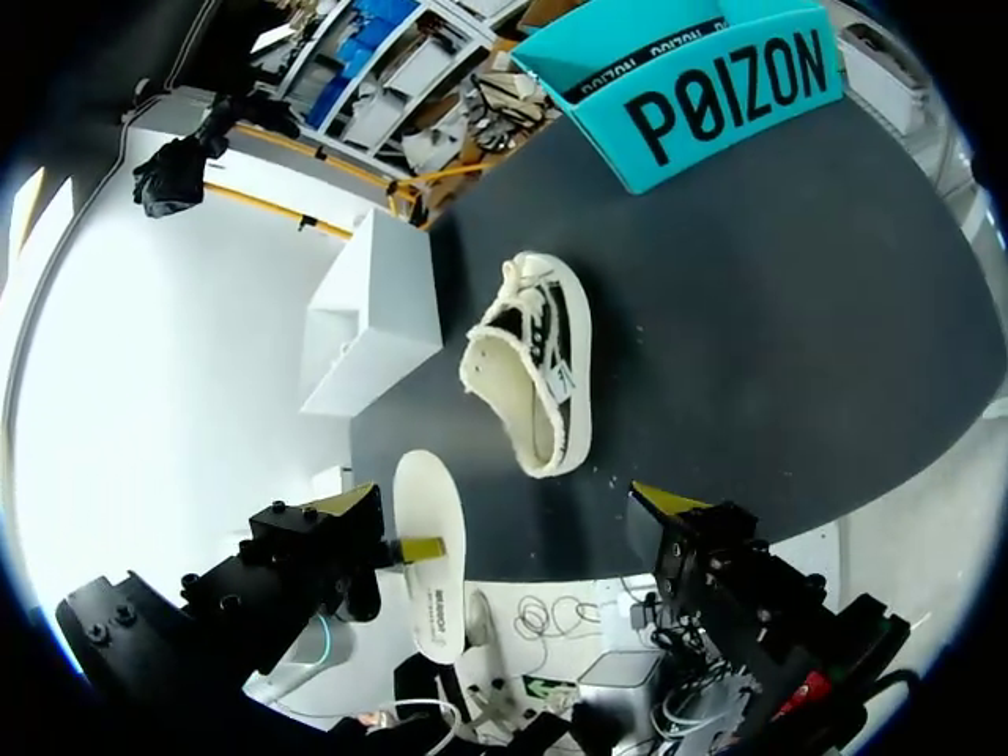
Q: What's the minimum gripper opening that fits around the shoe near (536, 363)?
A: 135 mm
Q: Give me the depth of the insole near (429, 501).
A: 315 mm
